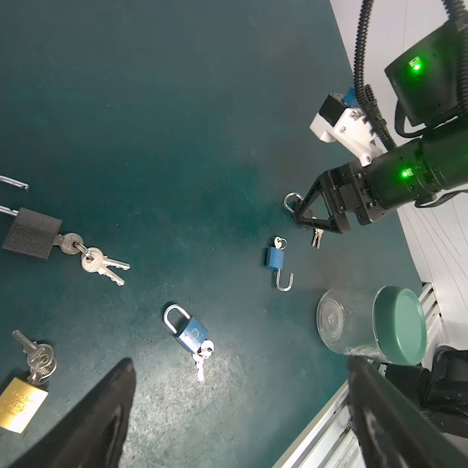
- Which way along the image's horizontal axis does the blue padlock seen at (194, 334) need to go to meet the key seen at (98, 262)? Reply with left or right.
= left
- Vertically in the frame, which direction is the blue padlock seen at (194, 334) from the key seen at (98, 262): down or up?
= down
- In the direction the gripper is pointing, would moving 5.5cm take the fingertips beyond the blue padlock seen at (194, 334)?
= no
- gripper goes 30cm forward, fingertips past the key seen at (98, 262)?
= yes
